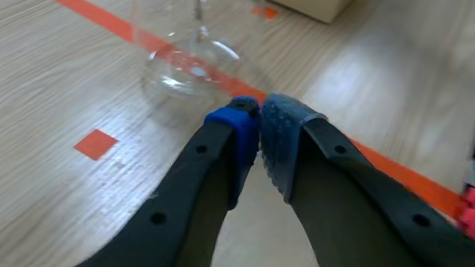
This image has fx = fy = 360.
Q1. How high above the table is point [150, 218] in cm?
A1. 12.4

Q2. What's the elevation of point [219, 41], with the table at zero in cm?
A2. 5.3

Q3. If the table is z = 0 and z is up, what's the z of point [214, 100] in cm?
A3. 0.0

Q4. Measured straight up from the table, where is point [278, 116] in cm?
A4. 10.8

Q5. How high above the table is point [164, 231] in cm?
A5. 12.7

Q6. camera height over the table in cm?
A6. 19.2

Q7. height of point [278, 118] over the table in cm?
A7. 10.7

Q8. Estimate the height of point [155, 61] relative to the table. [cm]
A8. 3.2

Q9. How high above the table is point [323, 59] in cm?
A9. 0.0

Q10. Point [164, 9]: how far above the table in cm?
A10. 7.2

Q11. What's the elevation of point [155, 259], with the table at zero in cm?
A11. 12.9

